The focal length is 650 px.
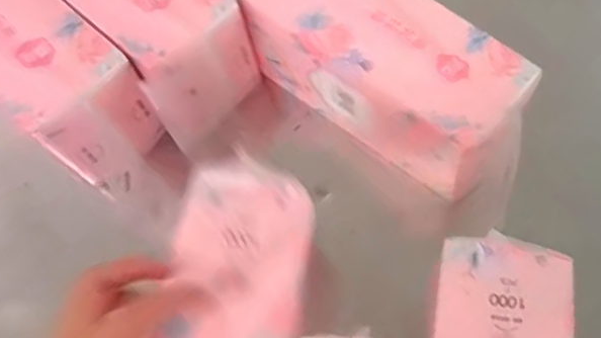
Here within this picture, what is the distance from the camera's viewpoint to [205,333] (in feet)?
1.344

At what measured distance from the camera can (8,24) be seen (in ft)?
1.688

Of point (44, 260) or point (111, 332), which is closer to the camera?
point (111, 332)

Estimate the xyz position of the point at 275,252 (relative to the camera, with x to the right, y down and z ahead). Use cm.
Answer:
(-1.5, 5.4, 43.1)

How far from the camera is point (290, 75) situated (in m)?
0.573

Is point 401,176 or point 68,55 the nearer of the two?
point 68,55

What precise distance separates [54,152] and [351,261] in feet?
0.811

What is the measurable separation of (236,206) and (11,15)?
0.777 ft

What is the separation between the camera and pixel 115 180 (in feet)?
1.907

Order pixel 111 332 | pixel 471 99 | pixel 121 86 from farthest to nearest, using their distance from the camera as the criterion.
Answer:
pixel 121 86 → pixel 471 99 → pixel 111 332

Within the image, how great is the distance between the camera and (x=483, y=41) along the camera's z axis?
469 mm

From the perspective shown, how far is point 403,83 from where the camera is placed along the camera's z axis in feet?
1.523

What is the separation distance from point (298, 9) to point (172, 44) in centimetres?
9.8

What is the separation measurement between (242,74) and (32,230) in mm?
220

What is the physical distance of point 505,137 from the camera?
1.506ft

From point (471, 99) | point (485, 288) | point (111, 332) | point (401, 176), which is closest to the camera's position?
point (111, 332)

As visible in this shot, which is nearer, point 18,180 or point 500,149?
point 500,149

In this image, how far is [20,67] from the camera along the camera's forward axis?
1.639ft

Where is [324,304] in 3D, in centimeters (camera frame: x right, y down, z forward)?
(2.2, 11.1, 54.3)

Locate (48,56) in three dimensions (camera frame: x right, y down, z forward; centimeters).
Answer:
(-18.3, -8.4, 50.2)

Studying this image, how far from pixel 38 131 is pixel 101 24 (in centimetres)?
9.2

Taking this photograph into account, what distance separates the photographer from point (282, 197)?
0.438 m

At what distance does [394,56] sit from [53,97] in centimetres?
24.7
